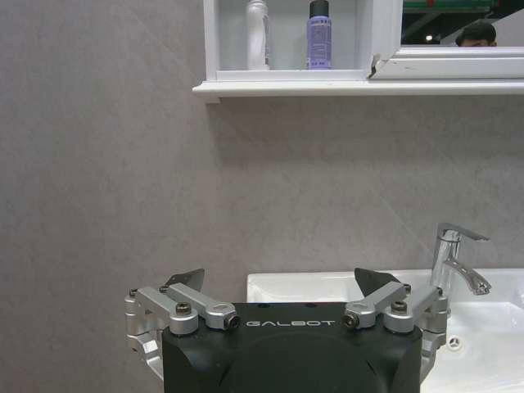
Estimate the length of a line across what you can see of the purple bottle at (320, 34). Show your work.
Real size ≈ 4.1 cm
Opposite edges: (307, 34), (331, 34)
Size in the image = 331 - 307 = 24 px
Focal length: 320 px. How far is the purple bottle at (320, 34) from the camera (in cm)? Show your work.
Distance from the camera = focal length * real size / size in the image = 320 * 4.1 / 24 = 54.7 cm
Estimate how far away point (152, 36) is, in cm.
63.3
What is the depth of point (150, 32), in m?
0.632
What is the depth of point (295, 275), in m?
0.713
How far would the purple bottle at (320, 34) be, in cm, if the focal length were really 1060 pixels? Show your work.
Distance from the camera = focal length * real size / size in the image = 1060 * 4.1 / 24 = 181.1 cm
